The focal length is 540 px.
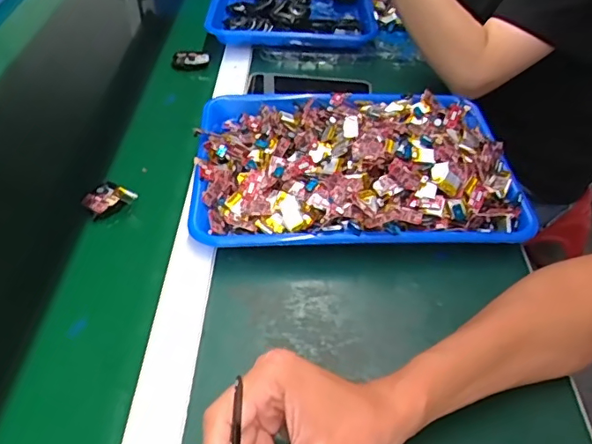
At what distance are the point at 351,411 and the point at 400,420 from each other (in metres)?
0.03

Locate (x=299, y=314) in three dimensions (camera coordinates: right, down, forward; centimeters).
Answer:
(0.3, 8.0, 46.1)

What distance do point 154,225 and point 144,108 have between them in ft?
0.69

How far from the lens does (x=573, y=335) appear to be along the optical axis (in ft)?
1.30

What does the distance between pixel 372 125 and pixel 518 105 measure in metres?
0.31

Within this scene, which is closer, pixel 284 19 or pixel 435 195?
pixel 435 195

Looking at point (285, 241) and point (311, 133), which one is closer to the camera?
point (285, 241)

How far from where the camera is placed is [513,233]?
50.0 cm

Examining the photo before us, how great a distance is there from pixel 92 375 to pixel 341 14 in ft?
2.10

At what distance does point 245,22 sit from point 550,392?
0.62 meters

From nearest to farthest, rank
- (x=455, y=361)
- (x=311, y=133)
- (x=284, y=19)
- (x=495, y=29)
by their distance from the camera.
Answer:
(x=455, y=361), (x=311, y=133), (x=495, y=29), (x=284, y=19)

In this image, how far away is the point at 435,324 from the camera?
1.508ft

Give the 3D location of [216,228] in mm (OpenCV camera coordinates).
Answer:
(-76, 6, 513)

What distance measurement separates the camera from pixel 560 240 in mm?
1002

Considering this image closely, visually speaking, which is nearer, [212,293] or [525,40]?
[212,293]

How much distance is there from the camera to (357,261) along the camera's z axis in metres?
0.50

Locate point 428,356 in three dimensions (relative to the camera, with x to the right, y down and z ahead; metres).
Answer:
(0.088, 0.089, 0.357)

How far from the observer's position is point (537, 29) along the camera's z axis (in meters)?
0.64

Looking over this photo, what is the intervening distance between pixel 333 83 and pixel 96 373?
47.2 centimetres

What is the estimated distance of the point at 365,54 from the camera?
30.58 inches

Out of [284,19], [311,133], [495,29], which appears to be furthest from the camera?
[284,19]

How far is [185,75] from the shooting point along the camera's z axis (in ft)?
2.47

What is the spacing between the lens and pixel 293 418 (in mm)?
305
